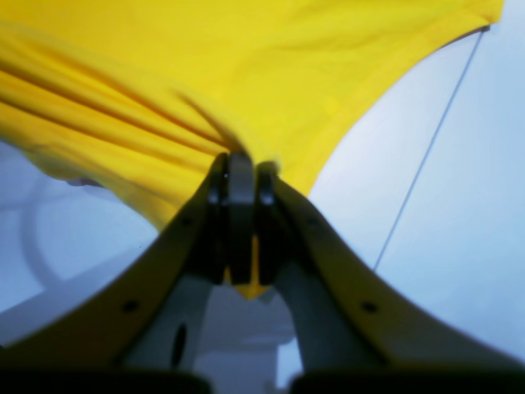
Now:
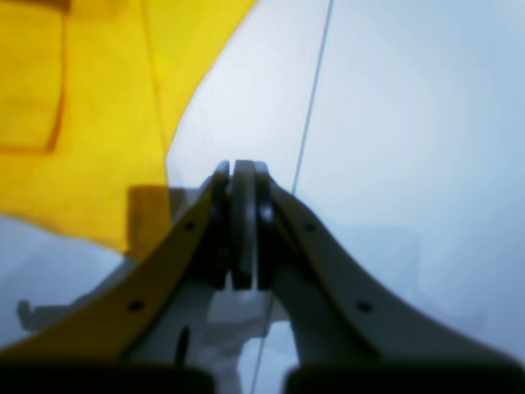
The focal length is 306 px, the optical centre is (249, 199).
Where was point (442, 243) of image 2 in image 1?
[524, 292]
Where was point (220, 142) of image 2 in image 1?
[346, 164]
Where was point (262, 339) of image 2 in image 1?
hidden
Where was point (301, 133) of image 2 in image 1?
[409, 170]
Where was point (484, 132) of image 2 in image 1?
out of view
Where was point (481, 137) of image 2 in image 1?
out of view
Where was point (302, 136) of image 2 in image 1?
[410, 172]
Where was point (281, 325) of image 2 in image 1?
hidden
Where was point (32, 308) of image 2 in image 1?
hidden
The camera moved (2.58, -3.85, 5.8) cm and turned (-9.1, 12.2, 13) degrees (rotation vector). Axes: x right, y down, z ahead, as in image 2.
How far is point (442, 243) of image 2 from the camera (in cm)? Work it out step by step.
Same point in image 1: (524, 292)
Lens distortion: small
Without the rotation = (524, 292) rotated by (9.1, -12.2, -13) degrees = (427, 185)
Disparity in y = 185 - 243 = -58 px
Pixels from centre = 185 - 199 = -14 px
Depth = (focal length × move down - pixels from centre × move ahead) / disparity = (306 × (-3.85) - (-14) × 5.8) / (-58) = (-1178.1 - (-81.2)) / (-58) = -1096.9 / (-58) = 18.9 cm
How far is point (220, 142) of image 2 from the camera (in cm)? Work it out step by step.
Same point in image 1: (346, 164)
Lens distortion: small
Without the rotation = (346, 164) rotated by (9.1, -12.2, -13) degrees = (265, 102)
Disparity in x = 265 - 220 = 45 px
Pixels from centre = 265 - 249 = 16 px
Depth = (focal length × move right - pixels from centre × move ahead) / disparity = (306 × 2.58 - 16 × 5.8) / 45 = (789.48 - 92.8) / 45 = 696.68 / 45 = 15.5 cm
